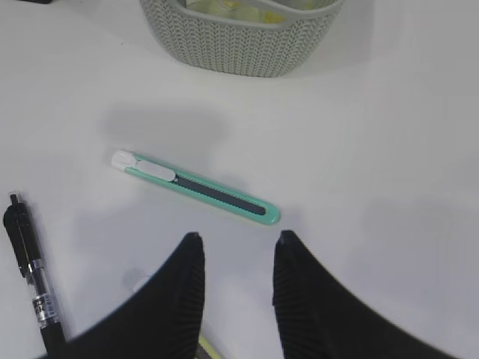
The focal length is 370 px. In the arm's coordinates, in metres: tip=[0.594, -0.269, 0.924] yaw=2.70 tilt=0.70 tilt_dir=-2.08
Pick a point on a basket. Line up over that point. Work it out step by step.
Basket: at (203, 40)
Where the gripper would land: (221, 256)
Gap right in the picture ≈ -0.015 m
Gap up in the picture ≈ 0.148 m
Picture right, in the arm's axes = (cos(yaw), sin(yaw)) = (cos(2.70), sin(2.70)) = (-0.904, 0.427)
Picture up, in the arm's axes = (-sin(yaw), cos(yaw)) = (-0.427, -0.904)
Move = gap right * picture right + gap up * picture up = -0.015 * (-0.904, 0.427) + 0.148 * (-0.427, -0.904) = (-0.050, -0.140) m
Target = tip + move = (0.594, -0.269) + (-0.050, -0.140) = (0.544, -0.409) m
Length of the move = sqrt((-0.050)^2 + (-0.140)^2) = 0.149 m
Lined up already (within 0.02 m)? 0.149 >= 0.02, so no
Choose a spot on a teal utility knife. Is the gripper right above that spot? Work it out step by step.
Teal utility knife: at (155, 171)
Where the gripper would land: (221, 256)
Gap right in the picture ≈ -0.048 m
Gap up in the picture ≈ 0.060 m
Picture right, in the arm's axes = (cos(yaw), sin(yaw)) = (cos(2.70), sin(2.70)) = (-0.904, 0.427)
Picture up, in the arm's axes = (-sin(yaw), cos(yaw)) = (-0.427, -0.904)
Move = gap right * picture right + gap up * picture up = -0.048 * (-0.904, 0.427) + 0.060 * (-0.427, -0.904) = (0.018, -0.075) m
Target = tip + move = (0.594, -0.269) + (0.018, -0.075) = (0.612, -0.344) m
Length of the move = sqrt(0.018^2 + (-0.075)^2) = 0.077 m
Lined up (within 0.02 m)? 0.077 >= 0.02, so no
